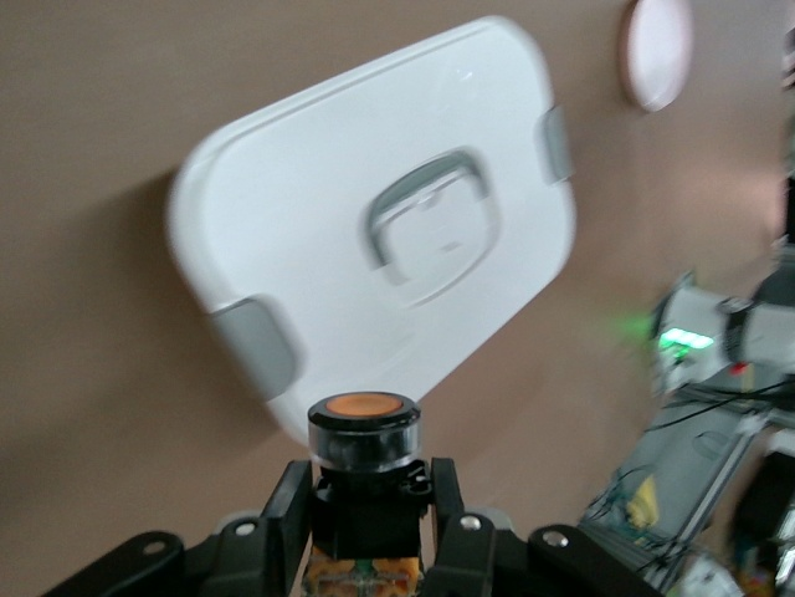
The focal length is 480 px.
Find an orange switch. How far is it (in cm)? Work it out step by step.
Position in the image: (363, 440)
Endpoints: (308, 432), (419, 432)
Size in the image = 419 − 308 = 111 px
Actual size ≈ 3.4 cm
Distance = focal length × actual size ÷ size in the image = 480 × 3.4 ÷ 111 = 14.7 cm
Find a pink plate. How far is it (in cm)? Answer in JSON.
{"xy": [657, 51], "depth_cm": 77.7}
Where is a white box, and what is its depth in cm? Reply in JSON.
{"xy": [374, 243], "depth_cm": 32.5}
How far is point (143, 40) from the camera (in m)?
0.36
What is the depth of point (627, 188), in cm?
81.4
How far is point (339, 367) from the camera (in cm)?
32.6
